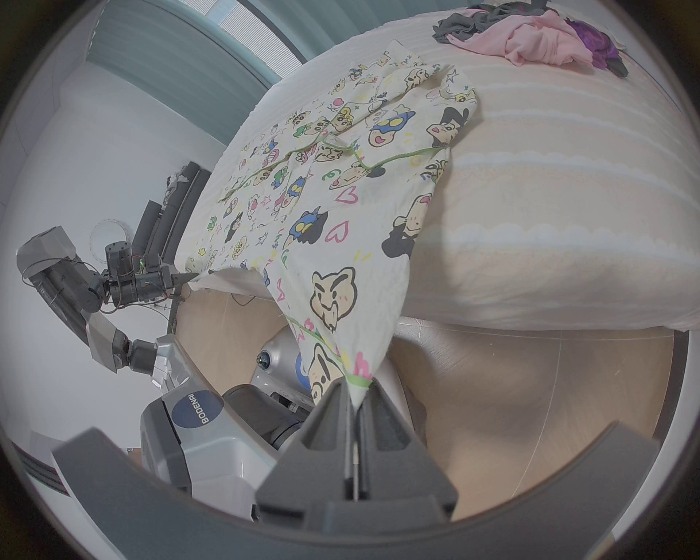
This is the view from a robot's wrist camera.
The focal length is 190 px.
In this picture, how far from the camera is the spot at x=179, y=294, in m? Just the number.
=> 1.908
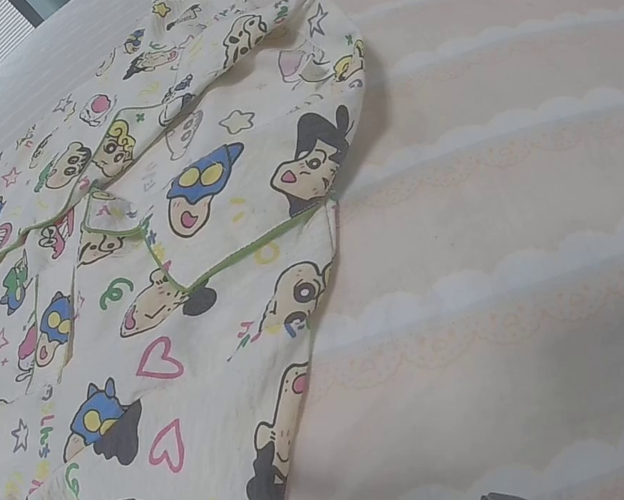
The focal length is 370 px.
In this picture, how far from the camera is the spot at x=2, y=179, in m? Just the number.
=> 0.386
